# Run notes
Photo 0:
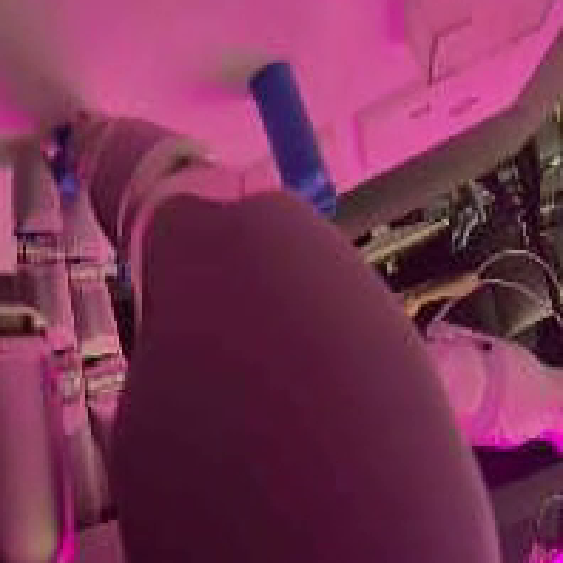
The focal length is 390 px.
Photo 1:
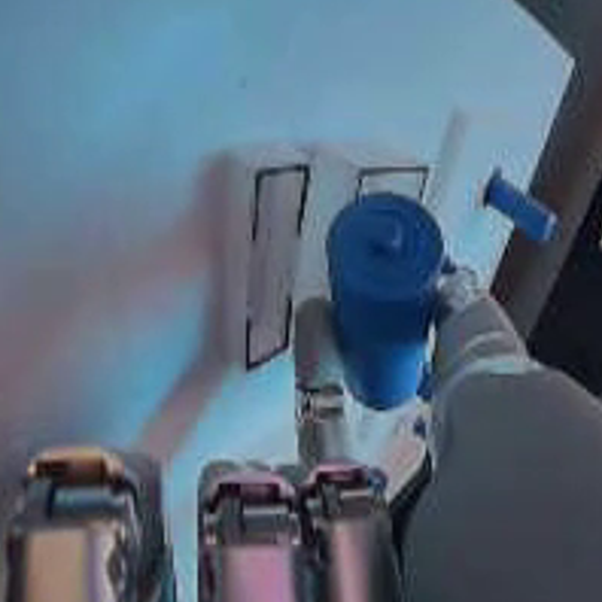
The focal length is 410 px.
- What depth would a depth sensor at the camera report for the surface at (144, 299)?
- 11.3 centimetres
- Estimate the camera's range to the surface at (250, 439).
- 17.1 centimetres
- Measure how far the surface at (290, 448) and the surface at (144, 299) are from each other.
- 10.9 centimetres
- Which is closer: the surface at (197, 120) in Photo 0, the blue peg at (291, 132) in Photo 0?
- the blue peg at (291, 132) in Photo 0
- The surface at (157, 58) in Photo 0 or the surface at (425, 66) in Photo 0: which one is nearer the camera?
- the surface at (157, 58) in Photo 0
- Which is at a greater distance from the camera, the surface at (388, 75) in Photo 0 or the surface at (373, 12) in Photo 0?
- the surface at (388, 75) in Photo 0
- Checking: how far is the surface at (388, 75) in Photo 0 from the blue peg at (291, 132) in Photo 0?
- 9.6 centimetres
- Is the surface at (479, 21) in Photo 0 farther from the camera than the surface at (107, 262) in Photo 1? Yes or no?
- yes
